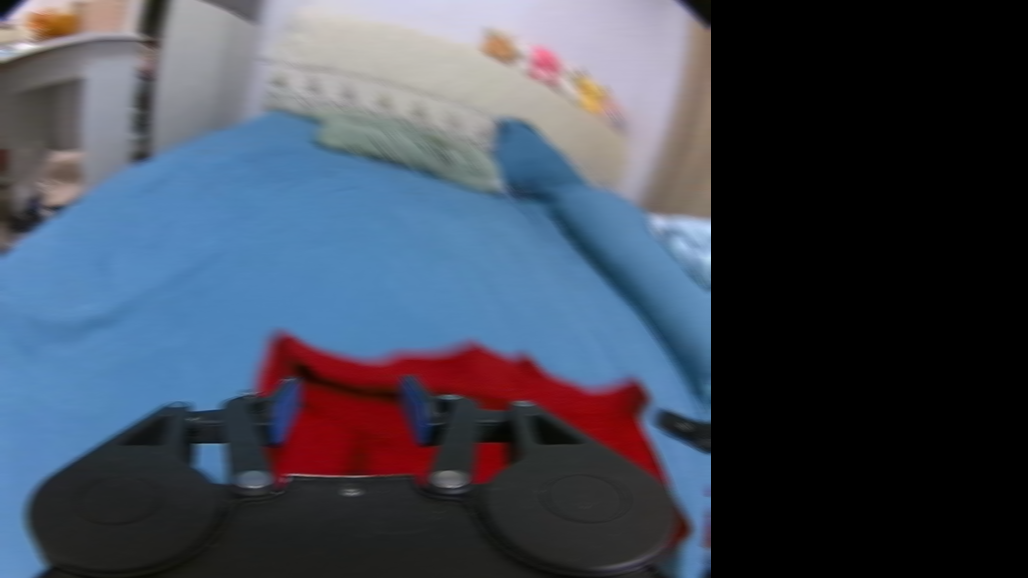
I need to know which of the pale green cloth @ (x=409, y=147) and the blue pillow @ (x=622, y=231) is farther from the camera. pale green cloth
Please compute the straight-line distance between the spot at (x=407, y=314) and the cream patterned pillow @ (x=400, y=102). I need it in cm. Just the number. 116.0
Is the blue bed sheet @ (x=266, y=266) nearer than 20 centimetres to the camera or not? no
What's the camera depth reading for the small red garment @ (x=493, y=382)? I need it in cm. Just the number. 30.1
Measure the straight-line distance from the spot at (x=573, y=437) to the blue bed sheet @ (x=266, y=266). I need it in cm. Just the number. 34.0
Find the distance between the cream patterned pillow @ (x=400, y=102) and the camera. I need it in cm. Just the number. 113.9
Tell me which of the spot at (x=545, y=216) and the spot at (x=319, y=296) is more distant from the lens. spot at (x=545, y=216)
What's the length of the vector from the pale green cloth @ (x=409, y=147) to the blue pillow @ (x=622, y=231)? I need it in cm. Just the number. 68.7
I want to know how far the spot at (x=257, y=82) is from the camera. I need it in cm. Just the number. 117.8
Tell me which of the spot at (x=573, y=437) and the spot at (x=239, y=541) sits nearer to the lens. spot at (x=239, y=541)
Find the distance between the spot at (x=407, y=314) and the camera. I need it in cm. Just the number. 36.2
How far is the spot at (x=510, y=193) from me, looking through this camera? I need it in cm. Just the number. 110.2
